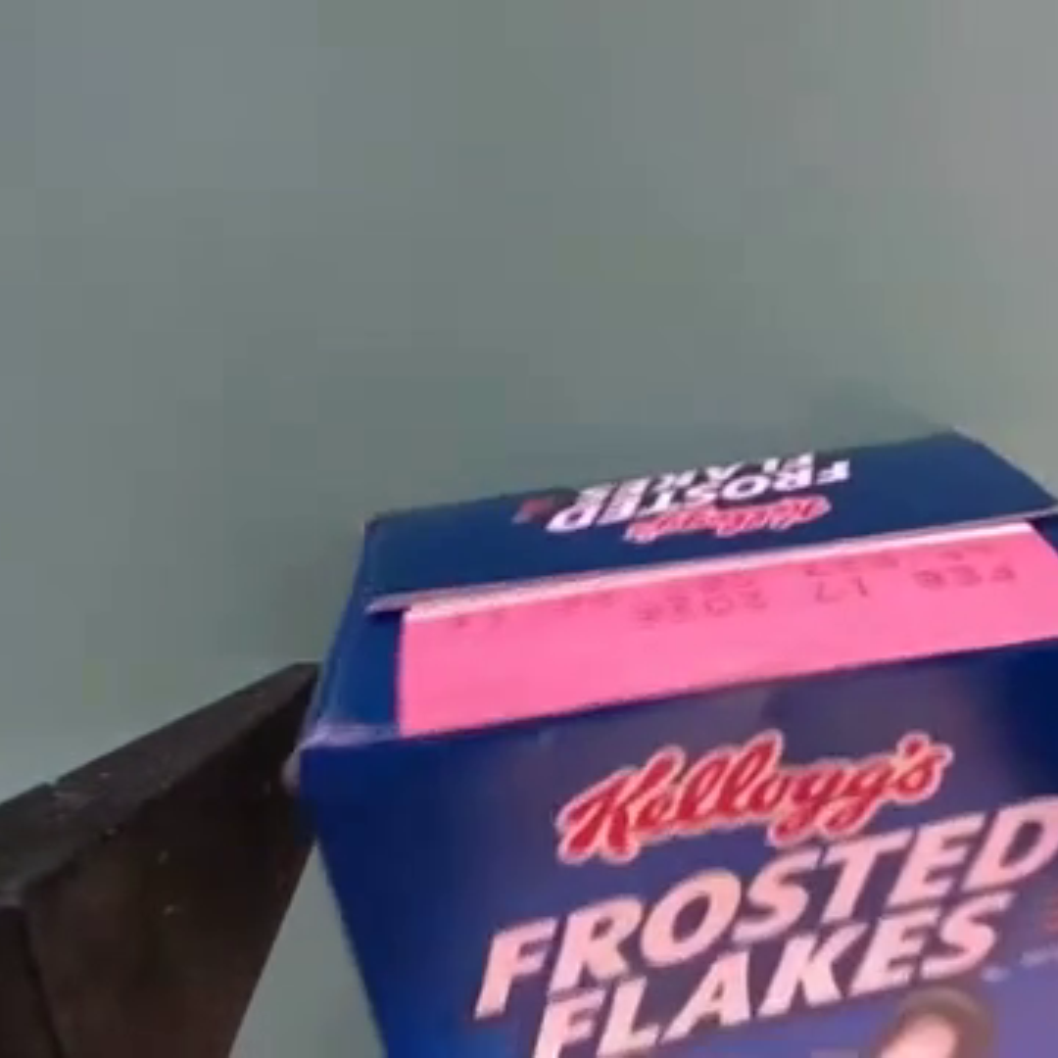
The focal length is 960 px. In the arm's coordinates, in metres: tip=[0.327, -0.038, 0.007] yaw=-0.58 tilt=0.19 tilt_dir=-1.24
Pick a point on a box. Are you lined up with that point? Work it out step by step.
Box: pixel (747, 856)
Spot straight below the gripper: (695, 705)
Offset right in the image ≈ -0.003 m
Offset up in the image ≈ 0.006 m (measured parallel to the ground, though from here the point appears below the landing spot)
Image right, in the arm's axes = (cos(yaw), sin(yaw)) = (cos(-0.58), sin(-0.58)) = (0.836, -0.548)
Image up, in the arm's axes = (-sin(yaw), cos(yaw)) = (0.548, 0.836)
Move = offset right × image right + offset up × image up = -0.003 × (0.836, -0.548) + 0.006 × (0.548, 0.836) = (0.001, 0.007) m
New position = tip + move = (0.327, -0.038) + (0.001, 0.007) = (0.328, -0.031) m
Length of the move = √(0.001² + 0.007²) = 0.007 m
Lined up (within 0.02 m)? 0.007 < 0.02, so yes
